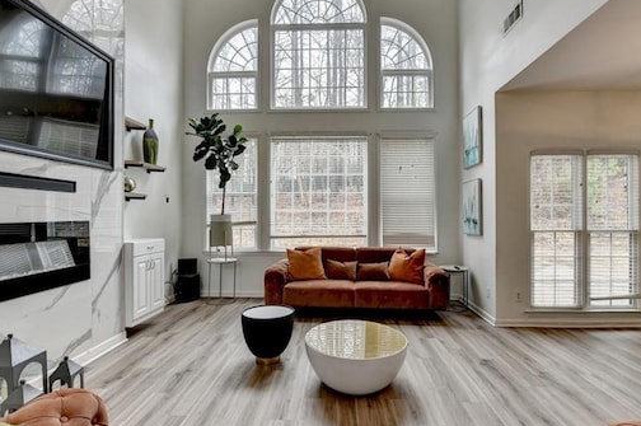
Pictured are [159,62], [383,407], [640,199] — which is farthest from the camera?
[159,62]

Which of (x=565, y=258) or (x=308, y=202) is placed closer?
(x=565, y=258)

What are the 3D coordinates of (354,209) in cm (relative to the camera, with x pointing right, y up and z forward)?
(55, 6, 549)

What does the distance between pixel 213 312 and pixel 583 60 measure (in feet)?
16.4

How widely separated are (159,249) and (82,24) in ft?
7.77

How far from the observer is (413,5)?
540 cm

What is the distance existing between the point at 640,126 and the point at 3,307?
6193 mm

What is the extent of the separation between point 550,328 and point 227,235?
419 cm

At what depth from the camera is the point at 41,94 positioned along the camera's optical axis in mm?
2827

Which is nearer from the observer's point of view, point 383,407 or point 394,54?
point 383,407

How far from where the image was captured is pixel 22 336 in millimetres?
2661

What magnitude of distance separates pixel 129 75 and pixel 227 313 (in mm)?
3175

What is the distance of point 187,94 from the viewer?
5.78 m

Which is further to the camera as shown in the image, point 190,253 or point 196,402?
point 190,253

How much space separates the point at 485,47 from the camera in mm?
4226

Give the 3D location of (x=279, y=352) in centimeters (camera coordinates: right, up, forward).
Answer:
(-35, -121, 304)

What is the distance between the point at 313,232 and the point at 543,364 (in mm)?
3480

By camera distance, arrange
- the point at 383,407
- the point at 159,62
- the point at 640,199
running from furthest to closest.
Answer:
the point at 159,62
the point at 640,199
the point at 383,407

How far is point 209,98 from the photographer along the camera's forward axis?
581 centimetres

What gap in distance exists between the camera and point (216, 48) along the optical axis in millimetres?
5817

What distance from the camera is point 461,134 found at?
5219 mm

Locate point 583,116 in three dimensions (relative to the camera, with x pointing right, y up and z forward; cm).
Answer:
(306, 112, 382)

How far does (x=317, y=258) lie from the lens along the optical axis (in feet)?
16.0
